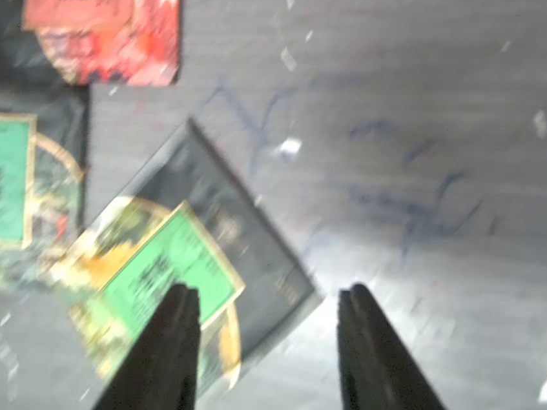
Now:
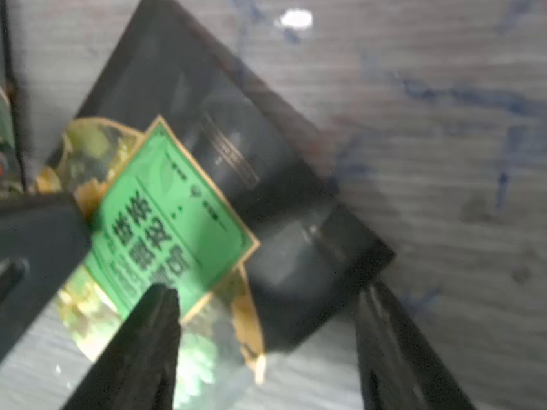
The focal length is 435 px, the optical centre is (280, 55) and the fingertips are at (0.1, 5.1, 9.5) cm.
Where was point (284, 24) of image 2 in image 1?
[282, 148]
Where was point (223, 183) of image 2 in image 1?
[224, 249]
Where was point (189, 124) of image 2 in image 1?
[205, 209]
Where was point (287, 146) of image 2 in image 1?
[271, 227]
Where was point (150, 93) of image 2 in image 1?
[178, 187]
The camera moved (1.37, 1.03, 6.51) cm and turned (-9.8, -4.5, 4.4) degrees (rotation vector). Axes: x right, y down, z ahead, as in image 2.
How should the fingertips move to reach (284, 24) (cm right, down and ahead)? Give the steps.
Match in image 1: (282, 148)
Lens distortion: small, but non-square pixels can throw off triangulation
Depth by eye ≈ 9.6 cm
Right of the camera = (x − centre x) × depth ÷ focal length = (284 − 280) × 9.6 ÷ 435 = 0.1 cm
Down from the camera = (y − centre y) × depth ÷ focal length = (24 − 55) × 9.6 ÷ 435 = -0.7 cm
Offset = (right, down, depth) − fingertips = (0.1, -0.7, 9.6) − (0.1, 5.1, 9.5) = (0.0, -5.8, 0.1) cm
Between the fingers? no
